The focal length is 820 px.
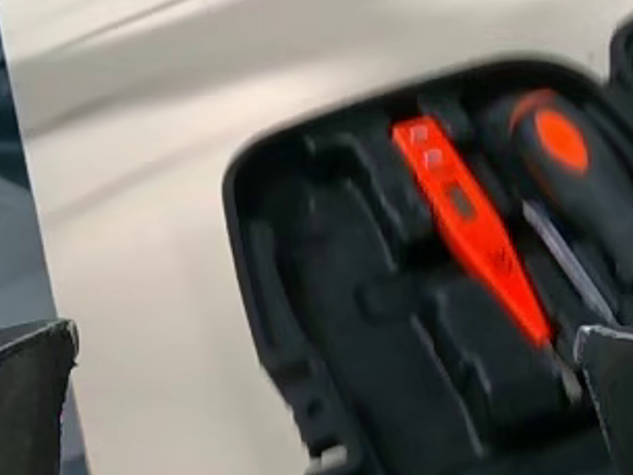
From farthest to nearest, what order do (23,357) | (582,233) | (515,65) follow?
1. (515,65)
2. (582,233)
3. (23,357)

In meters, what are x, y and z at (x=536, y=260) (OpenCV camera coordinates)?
(0.067, 0.007, 0.255)

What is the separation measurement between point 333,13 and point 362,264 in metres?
0.17

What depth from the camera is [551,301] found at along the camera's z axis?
0.24 meters

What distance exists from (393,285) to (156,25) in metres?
0.22

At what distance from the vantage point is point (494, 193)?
0.934 feet

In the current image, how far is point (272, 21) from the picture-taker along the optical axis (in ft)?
1.33

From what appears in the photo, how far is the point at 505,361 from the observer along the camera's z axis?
0.23m

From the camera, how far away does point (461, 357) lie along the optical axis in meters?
0.23

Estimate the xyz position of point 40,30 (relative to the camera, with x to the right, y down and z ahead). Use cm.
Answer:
(-14.4, -10.8, 43.7)

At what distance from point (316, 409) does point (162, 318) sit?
0.276ft

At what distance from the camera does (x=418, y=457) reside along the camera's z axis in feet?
0.73

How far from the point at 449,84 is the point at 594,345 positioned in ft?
0.73

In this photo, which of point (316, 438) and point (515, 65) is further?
point (515, 65)

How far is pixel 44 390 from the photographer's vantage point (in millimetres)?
89

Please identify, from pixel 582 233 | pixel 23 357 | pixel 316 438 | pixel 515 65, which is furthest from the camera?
pixel 515 65

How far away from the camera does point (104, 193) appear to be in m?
0.34

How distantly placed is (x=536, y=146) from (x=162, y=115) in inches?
6.53

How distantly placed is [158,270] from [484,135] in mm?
127

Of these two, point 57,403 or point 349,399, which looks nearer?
point 57,403

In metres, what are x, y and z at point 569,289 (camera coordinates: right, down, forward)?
(0.074, 0.016, 0.245)

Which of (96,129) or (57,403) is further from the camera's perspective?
(96,129)

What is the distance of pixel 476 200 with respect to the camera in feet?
0.90
